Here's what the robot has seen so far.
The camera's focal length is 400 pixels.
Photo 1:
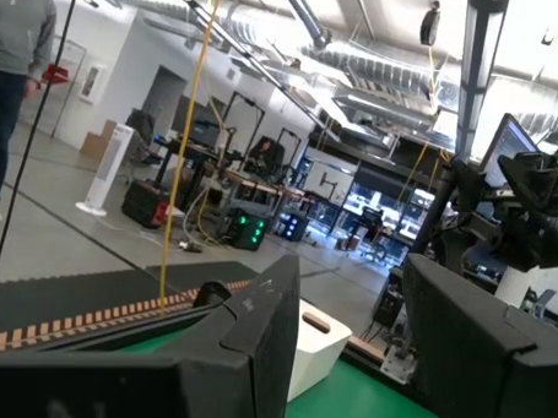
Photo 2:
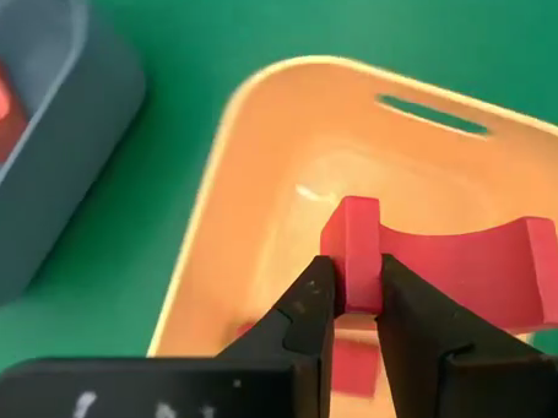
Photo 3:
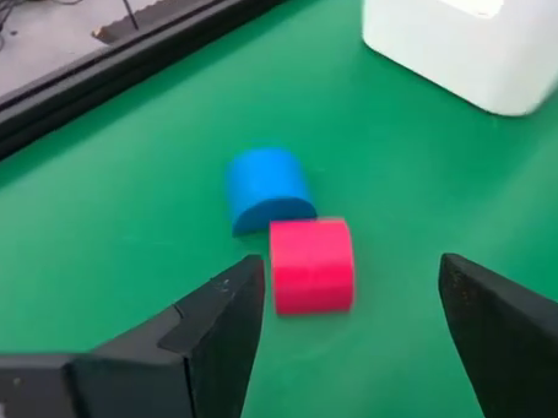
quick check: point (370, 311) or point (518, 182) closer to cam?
point (370, 311)
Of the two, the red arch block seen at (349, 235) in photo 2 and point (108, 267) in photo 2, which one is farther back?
point (108, 267) in photo 2
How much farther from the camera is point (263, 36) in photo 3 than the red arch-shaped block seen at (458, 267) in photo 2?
0.5 feet
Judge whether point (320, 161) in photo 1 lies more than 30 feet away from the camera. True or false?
false
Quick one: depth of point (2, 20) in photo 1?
7.7 feet
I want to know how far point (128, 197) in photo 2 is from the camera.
0.8 feet
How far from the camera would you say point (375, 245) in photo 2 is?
0.3 feet
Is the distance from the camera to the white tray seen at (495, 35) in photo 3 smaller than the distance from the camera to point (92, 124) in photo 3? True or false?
true
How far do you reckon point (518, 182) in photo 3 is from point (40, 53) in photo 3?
6.7 feet
